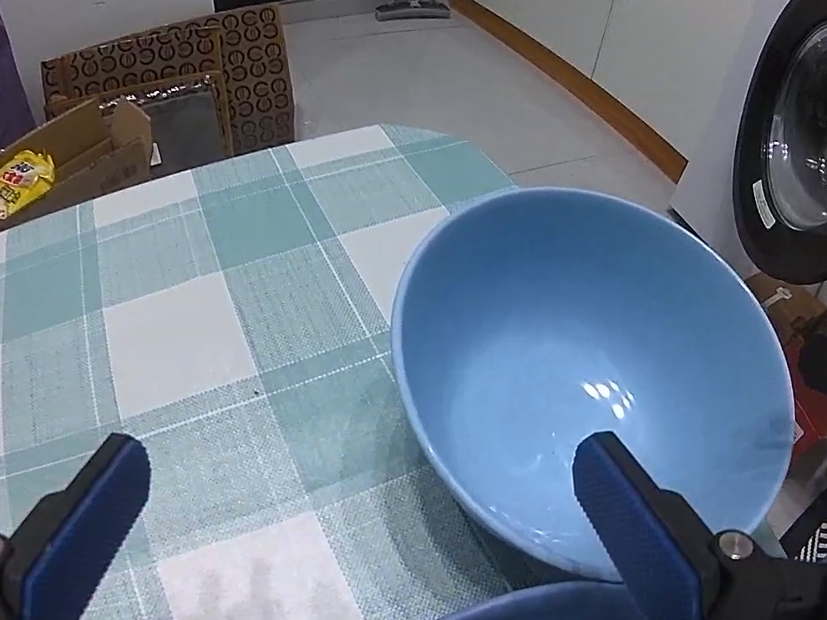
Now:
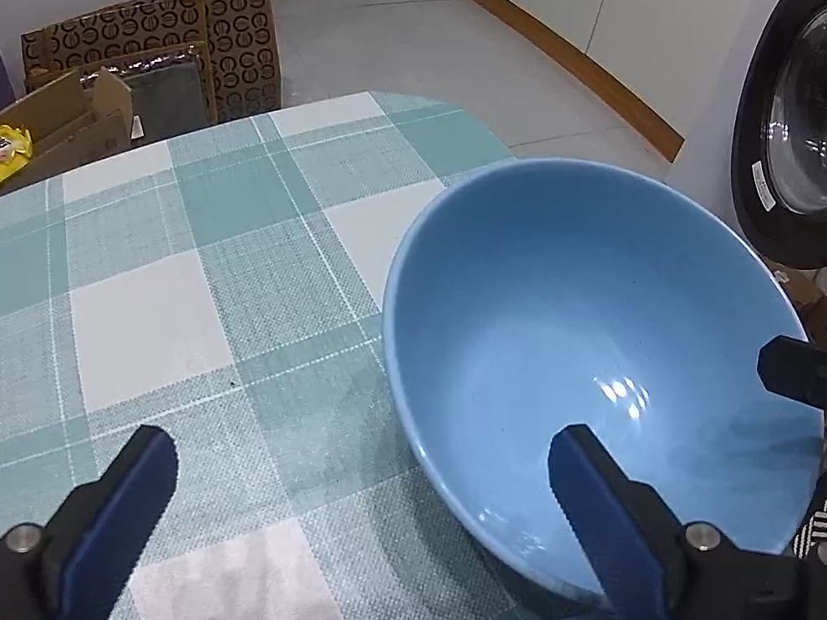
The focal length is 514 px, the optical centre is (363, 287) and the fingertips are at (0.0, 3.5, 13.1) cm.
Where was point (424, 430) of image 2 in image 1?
[433, 434]
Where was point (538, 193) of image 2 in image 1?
[530, 220]
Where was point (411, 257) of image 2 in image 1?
[415, 277]
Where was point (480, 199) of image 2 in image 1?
[478, 226]
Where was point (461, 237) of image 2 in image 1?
[464, 259]
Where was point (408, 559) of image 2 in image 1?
[416, 549]
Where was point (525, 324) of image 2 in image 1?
[524, 339]
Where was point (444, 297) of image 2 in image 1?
[449, 313]
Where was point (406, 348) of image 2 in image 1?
[413, 360]
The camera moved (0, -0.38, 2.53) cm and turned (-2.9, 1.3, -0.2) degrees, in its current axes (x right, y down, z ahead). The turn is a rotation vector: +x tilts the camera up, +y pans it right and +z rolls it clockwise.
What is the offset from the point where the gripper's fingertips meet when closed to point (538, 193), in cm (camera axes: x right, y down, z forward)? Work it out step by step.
Same point in image 1: (530, 220)
Lens distortion: small
Corrected for the turn = (530, 220) rotated by (2.9, -1.3, 0.2) degrees = (519, 194)
Disparity in x = 519 - 538 = -19 px
Pixels from centre = 519 - 363 = 156 px
Depth = (focal length * move right - pixels from centre * move ahead) / disparity = (514 * 0 - 156 * 2.53) / (-19) = (0 - 394.68) / (-19) = -394.68 / (-19) = 20.8 cm
Right of the camera ≈ 7.5 cm
Down from the camera ≈ -4.0 cm
From the fingertips = (right, down, depth) - fingertips = (7.5, -4.0, 20.8) - (0.0, 3.5, 13.1) = (7.5, -7.5, 7.7) cm
Would closing now pinch that exact spot? no
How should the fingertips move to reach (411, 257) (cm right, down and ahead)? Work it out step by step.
Same point in image 1: (415, 277)
Lens distortion: small
Corrected for the turn = (415, 277) rotated by (2.9, -1.3, 0.2) degrees = (403, 251)
Disparity in x = 403 - 411 = -8 px, too small to triangulate
Depth ≈ 16.1 cm
Right of the camera = (x - centre x) * depth / focal length = (411 - 363) * 16.1 / 514 = 1.5 cm
Down from the camera = (y - centre y) * depth / focal length = (257 - 287) * 16.1 / 514 = -0.9 cm
From the fingertips = (right, down, depth) - fingertips = (1.5, -0.9, 16.1) - (0.0, 3.5, 13.1) = (1.5, -4.4, 3.0) cm
Would closing now pinch that exact spot? no
